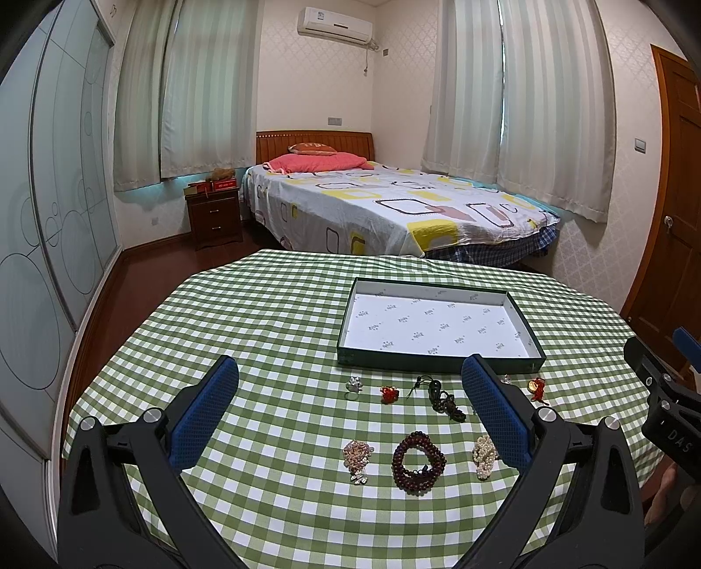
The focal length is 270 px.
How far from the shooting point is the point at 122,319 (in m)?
1.156

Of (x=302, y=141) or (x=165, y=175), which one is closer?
(x=165, y=175)

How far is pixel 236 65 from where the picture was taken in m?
1.631

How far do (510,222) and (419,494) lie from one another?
1.298m

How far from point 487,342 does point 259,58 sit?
2664 millimetres

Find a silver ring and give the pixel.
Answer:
(353, 385)

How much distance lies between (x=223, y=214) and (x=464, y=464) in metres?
2.251

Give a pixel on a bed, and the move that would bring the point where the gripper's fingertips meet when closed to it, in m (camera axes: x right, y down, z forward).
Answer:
(386, 206), offset (0.129, -0.310, 0.819)

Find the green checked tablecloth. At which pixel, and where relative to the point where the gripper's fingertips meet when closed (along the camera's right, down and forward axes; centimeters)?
[263, 333], offset (-14.5, 5.0, 29.7)

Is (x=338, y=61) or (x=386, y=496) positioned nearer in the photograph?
(x=386, y=496)

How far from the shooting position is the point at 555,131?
1.149 meters

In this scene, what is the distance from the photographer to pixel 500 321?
465 mm

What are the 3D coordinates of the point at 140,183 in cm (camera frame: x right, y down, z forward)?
(-177.0, -83.2, 164.9)

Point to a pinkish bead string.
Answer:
[357, 459]

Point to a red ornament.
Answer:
(389, 394)

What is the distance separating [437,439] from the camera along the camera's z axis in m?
0.264

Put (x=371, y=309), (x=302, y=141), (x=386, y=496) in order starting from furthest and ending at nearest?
(x=302, y=141) → (x=371, y=309) → (x=386, y=496)

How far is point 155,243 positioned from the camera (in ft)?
6.608

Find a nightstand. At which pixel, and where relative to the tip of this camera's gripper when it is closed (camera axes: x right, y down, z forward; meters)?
(214,216), offset (-1.111, -0.572, 1.827)

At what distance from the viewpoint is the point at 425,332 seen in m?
0.441

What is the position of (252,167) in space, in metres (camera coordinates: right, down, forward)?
(-0.885, -1.035, 2.164)

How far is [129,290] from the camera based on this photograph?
4.644 feet

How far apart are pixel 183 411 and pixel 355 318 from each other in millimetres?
409
